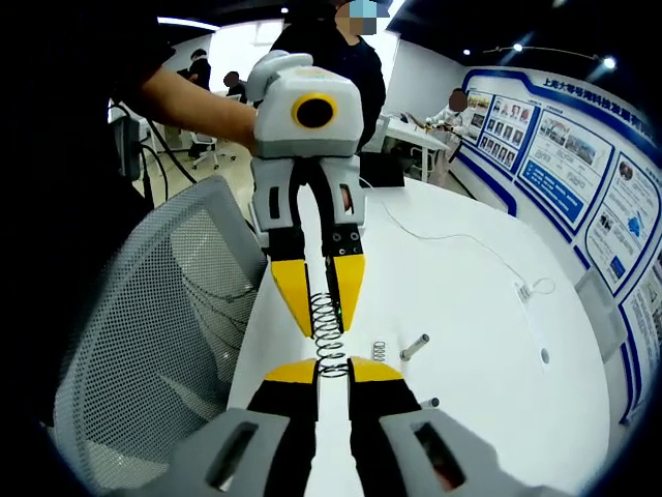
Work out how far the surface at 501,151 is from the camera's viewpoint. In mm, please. 2161 mm
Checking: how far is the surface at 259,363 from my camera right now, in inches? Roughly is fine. 9 in
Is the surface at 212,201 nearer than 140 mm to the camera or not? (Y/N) N
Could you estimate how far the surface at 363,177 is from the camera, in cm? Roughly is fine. 59 cm
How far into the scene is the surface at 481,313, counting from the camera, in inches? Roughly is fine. 13 in
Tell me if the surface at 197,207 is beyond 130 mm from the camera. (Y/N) Y
